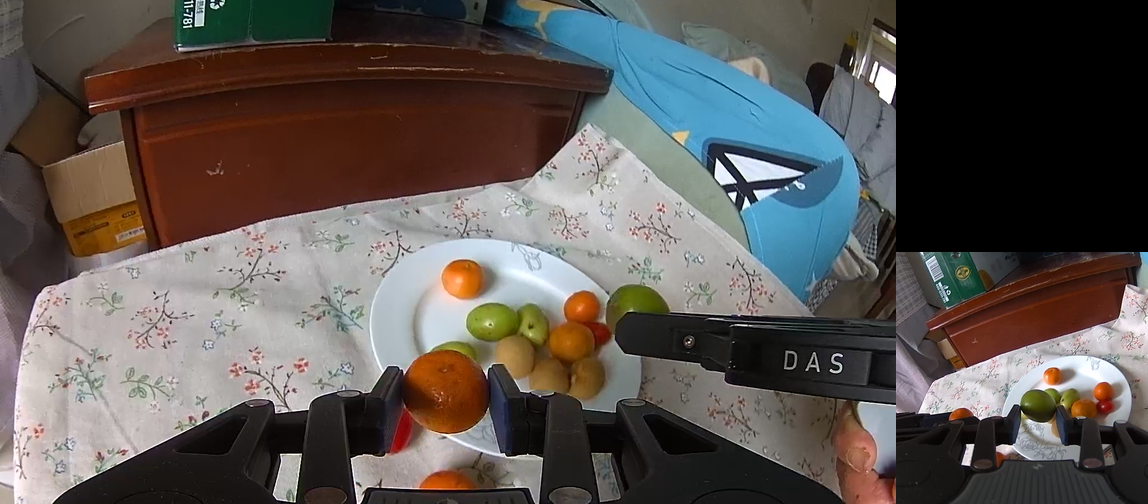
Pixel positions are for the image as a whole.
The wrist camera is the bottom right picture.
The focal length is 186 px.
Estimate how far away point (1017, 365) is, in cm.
40.1
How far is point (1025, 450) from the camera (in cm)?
23.7
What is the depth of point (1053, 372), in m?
0.32
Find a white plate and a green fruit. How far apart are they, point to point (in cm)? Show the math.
White plate: at (1119, 377), depth ≈ 27.3 cm
Green fruit: at (1038, 406), depth ≈ 14.1 cm
Offset across the image ≈ 13.0 cm
Depth offset = 27.3 - 14.1 = 13.2 cm
Total distance = √(offset across the image² + depth offset²) = √(13.0² + 13.2²) = 18.5 cm
